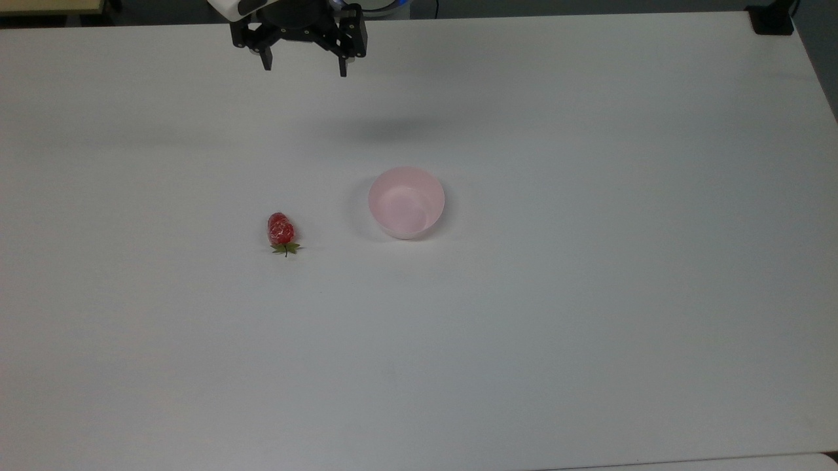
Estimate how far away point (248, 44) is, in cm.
67.6
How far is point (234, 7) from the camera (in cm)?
51.7
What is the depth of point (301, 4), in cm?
57.1
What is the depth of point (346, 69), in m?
0.711
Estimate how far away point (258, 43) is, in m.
0.665
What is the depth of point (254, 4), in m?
0.532
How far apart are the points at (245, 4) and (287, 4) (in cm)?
5.4
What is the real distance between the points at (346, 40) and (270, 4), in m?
0.124
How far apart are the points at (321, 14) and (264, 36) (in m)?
0.084
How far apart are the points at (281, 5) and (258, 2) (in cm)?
3.9
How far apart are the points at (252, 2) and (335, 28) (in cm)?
15.1
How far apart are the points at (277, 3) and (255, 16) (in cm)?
7.9
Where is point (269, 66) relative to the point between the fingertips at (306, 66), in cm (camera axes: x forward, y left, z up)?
-1.2, 4.3, -0.3
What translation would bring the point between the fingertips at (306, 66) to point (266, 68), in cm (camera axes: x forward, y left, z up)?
-1.1, 4.7, -0.6
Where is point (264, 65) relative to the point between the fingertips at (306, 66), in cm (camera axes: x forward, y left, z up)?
-1.5, 4.8, -0.3
